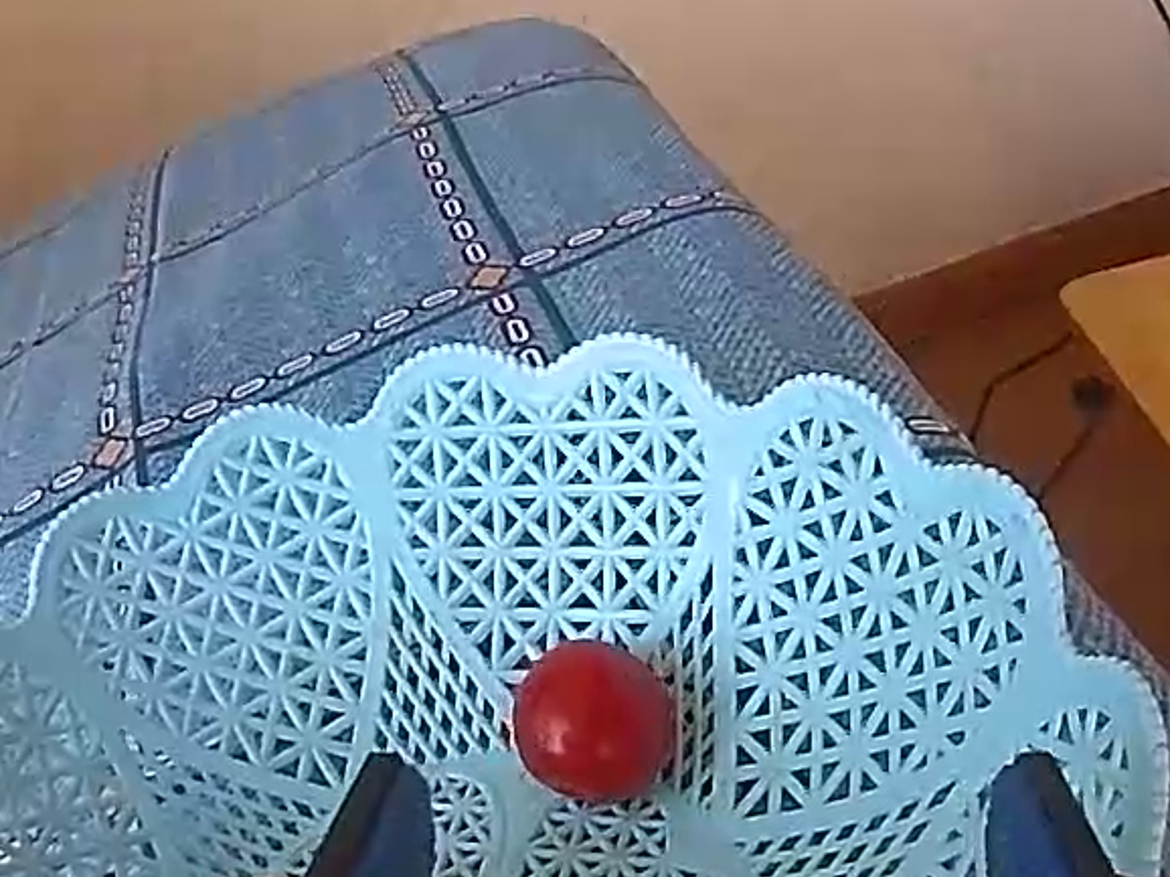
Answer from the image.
- Tell me the width of the small red tomato at (594,720) in the real world. Round it.
- 1 inch
